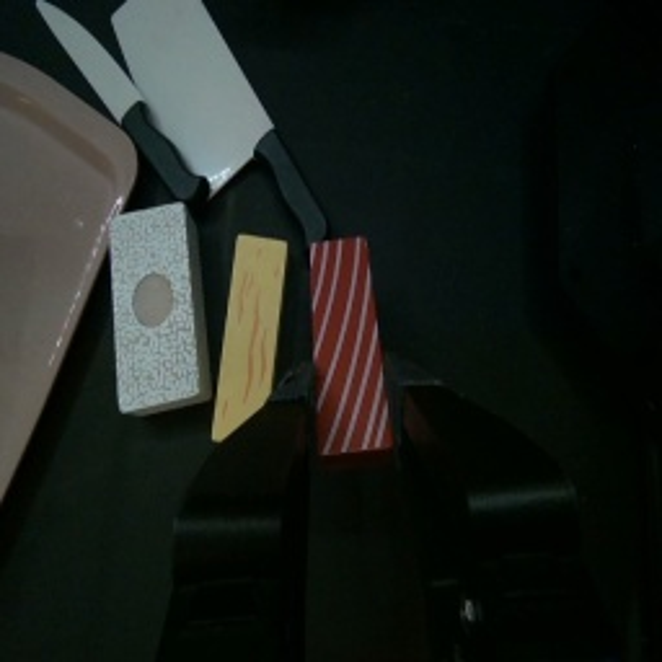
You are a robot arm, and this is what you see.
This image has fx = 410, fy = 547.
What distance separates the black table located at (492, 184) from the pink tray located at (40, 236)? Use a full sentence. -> The black table located at (492, 184) and the pink tray located at (40, 236) sit about 22.0 centimeters from each other.
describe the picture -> A dark gripper is around a red block with white stripes on a black surface, next to a yellow piece, a speckled white block, two white-bladed knives and part of a pink tray.
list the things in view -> two knives, pink tray, three food-like blocks, black gripper fingers, dark table
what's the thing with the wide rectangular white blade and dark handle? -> It looks like a toy cleaver.
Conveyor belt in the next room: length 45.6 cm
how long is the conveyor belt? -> 45.6 cm
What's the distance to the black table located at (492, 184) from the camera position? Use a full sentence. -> The camera's distance to the black table located at (492, 184) comes out to 19.8 centimeters.
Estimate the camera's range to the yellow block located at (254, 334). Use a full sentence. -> The camera's distance to the yellow block located at (254, 334) comes out to 17.5 centimeters.
